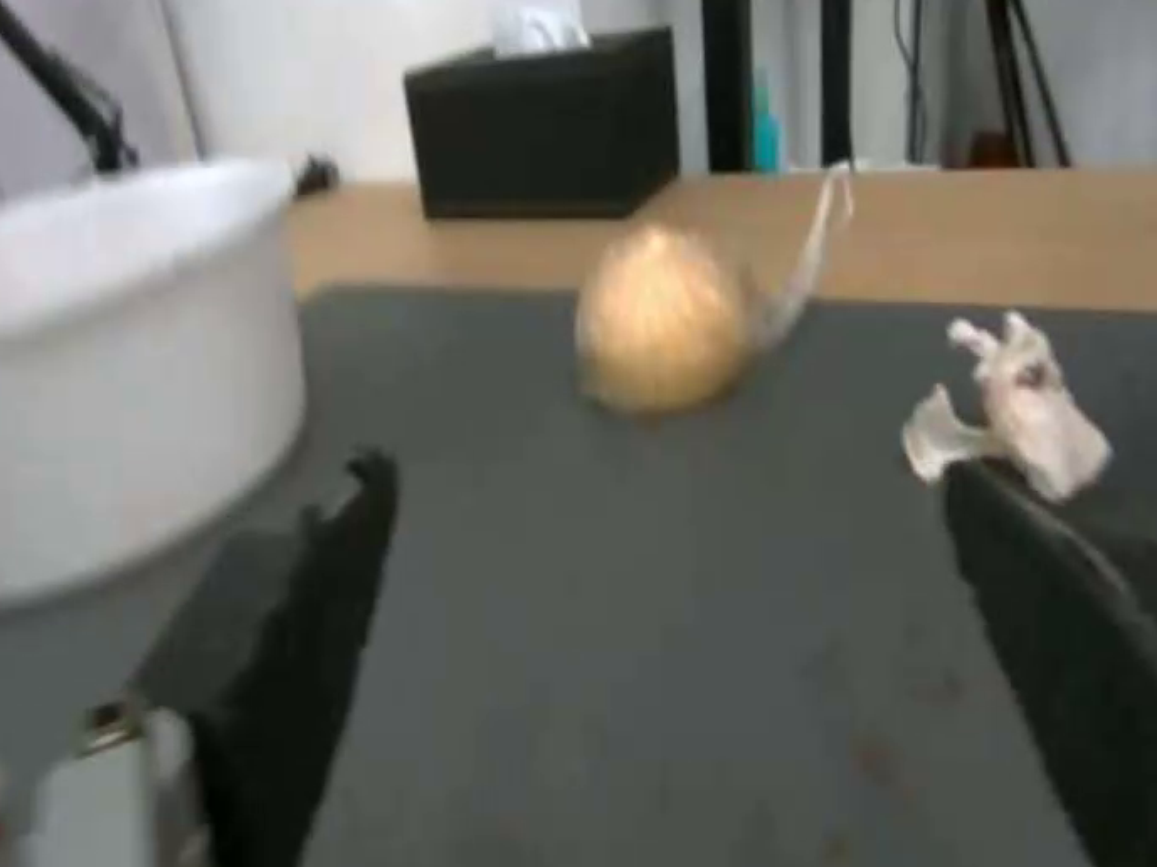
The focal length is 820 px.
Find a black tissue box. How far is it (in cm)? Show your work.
Location: (537, 136)
Edges: (414, 147), (675, 118)
Size in pixels = sqrt((675 - 414)^2 + (147 - 118)^2) = 263 px
Physical size ≈ 22.6 cm
Depth = focal length * physical size / size in pixels = 820 * 22.6 / 263 = 70.5 cm
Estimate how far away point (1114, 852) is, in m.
0.095
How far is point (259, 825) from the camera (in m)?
0.087
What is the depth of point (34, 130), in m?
1.068
